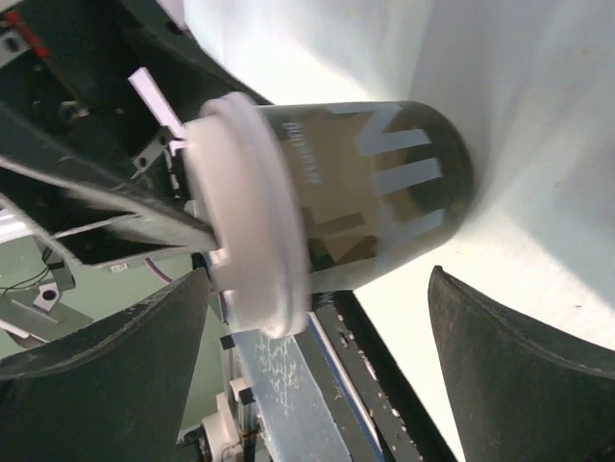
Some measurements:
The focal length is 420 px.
[request] How far from the camera would you say pixel 73,386 is in centimetres? A rough figure will do. Answer in a sentence.
[reply] The camera is separated from pixel 73,386 by 7 centimetres.
[request] Work out which of the cup at 372,183 and pixel 223,35 is closer to the camera. Answer in a sentence.
[reply] Of pixel 223,35 and the cup at 372,183, the one nearer the lens is the cup at 372,183.
[request] If I drew a straight line from the cup at 372,183 to pixel 73,386, how long would it be in centimetres? A rough figure will do. Answer in a sentence.
[reply] Between the cup at 372,183 and pixel 73,386, the distance is 10 centimetres.
[request] What's the camera's distance to pixel 294,95 in centimetres? A rough figure will do. Answer in a sentence.
[reply] From the lens, pixel 294,95 is about 32 centimetres away.
[request] Give me the range from the camera to pixel 495,295. I need it in centimetres. A rough figure will do. Answer in a sentence.
[reply] Pixel 495,295 sits 17 centimetres from the camera.
[request] Farther one, pixel 339,294 or pixel 580,146? Answer in a sentence.
[reply] Between pixel 339,294 and pixel 580,146, the more distant from the lens is pixel 339,294.
[request] depth from camera for pixel 323,34
I need it in centimetres. A rough figure will do. Answer in a sentence.
[reply] Pixel 323,34 lies at roughly 26 centimetres from the camera.
[request] Roughly how far is pixel 339,294 from pixel 580,146 in the actual scene in centimetres? A rough figure will do. Answer in a sentence.
[reply] From pixel 339,294 to pixel 580,146 it is 22 centimetres.
